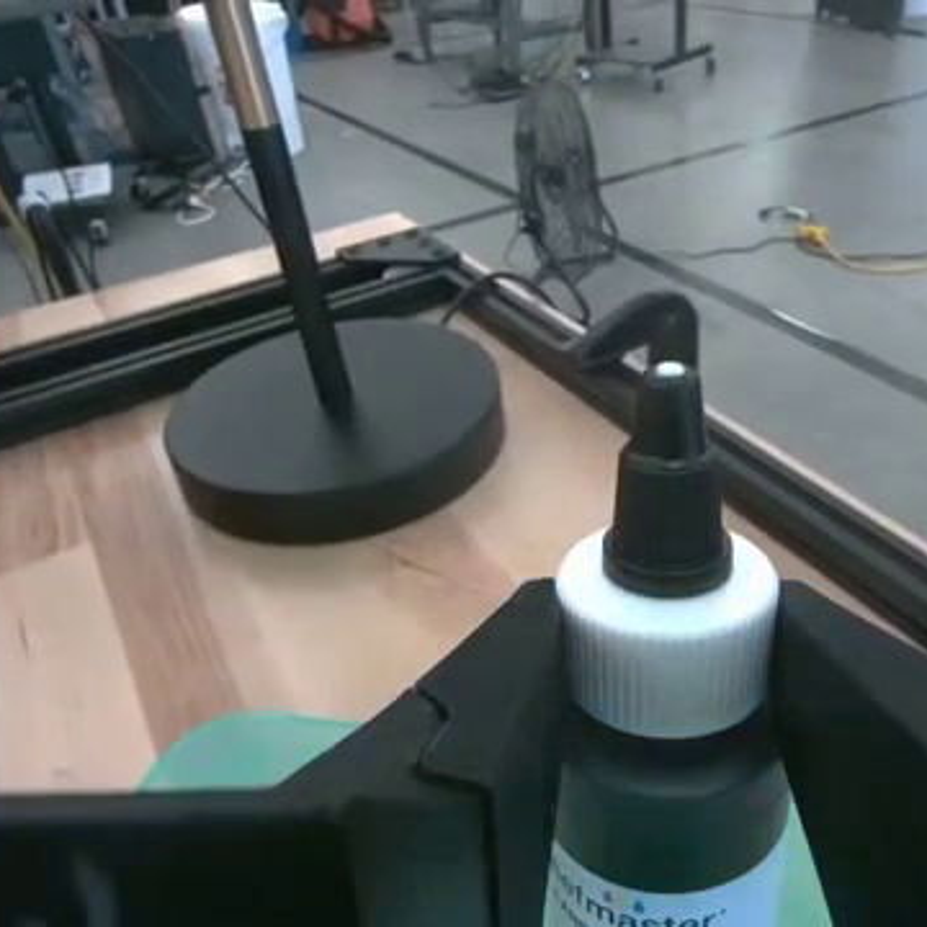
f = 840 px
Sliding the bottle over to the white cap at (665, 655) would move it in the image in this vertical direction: up.
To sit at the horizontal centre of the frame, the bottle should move left.
